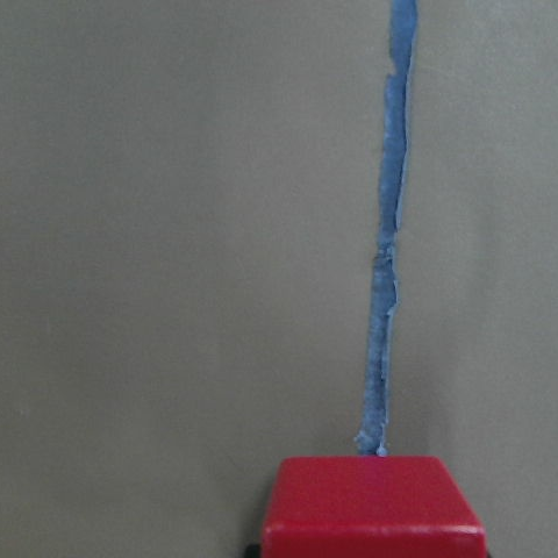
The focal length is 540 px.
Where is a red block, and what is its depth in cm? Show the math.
Position in the image: (336, 506)
Edge pixels: (269, 507), (470, 507)
Apparent span = 470 - 269 = 201 px
Real span ~ 4.9 cm
Depth = focal length * real span / apparent span = 540 * 4.9 / 201 = 13.2 cm
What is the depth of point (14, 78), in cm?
18.7
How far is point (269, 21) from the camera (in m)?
0.190
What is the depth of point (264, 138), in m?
0.186
